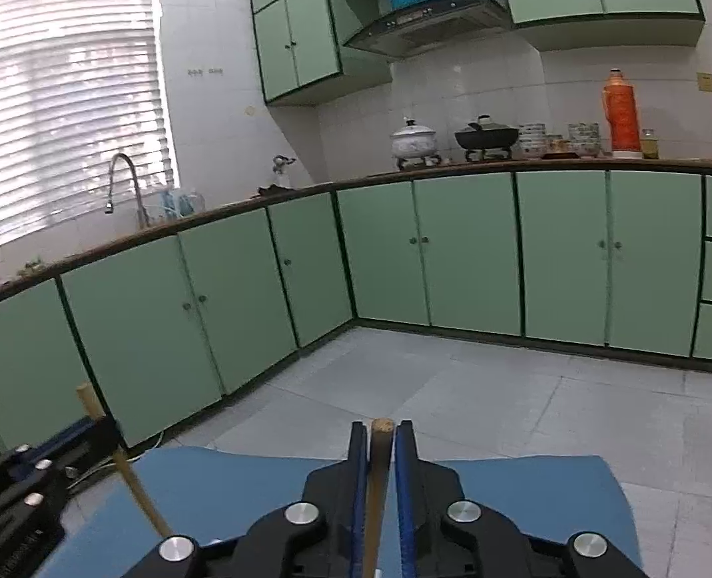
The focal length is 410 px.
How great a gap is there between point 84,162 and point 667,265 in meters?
2.437

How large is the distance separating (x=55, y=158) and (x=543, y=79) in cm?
230.9

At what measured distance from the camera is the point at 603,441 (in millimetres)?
989

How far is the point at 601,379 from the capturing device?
1280 millimetres

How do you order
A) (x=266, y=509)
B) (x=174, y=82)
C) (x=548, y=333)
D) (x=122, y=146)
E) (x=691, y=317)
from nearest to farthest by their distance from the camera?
1. (x=266, y=509)
2. (x=691, y=317)
3. (x=548, y=333)
4. (x=122, y=146)
5. (x=174, y=82)

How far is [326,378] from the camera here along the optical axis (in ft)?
5.664

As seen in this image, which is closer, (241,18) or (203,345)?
(203,345)

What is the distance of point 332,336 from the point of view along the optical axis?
7.096ft

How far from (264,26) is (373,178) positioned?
4.255ft

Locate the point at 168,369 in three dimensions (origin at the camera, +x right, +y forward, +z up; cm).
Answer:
(-70.6, 139.5, -28.7)

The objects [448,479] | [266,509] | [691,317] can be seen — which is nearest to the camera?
[448,479]

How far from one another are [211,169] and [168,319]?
1.028m

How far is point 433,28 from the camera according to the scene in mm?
1642

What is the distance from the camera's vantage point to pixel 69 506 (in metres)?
1.041

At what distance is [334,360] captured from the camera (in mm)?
1889

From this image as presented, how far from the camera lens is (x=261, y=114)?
2.298m

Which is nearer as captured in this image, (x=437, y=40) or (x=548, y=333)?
(x=548, y=333)

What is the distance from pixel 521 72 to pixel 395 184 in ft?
2.925

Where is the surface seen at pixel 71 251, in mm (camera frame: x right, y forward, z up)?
(-1287, 1524, 203)

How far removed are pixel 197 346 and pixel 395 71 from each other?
1843 mm

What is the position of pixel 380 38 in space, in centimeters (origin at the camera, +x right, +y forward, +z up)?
(10.2, 174.9, 124.1)

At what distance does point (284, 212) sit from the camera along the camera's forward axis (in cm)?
181.9

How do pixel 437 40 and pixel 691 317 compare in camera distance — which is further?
pixel 437 40
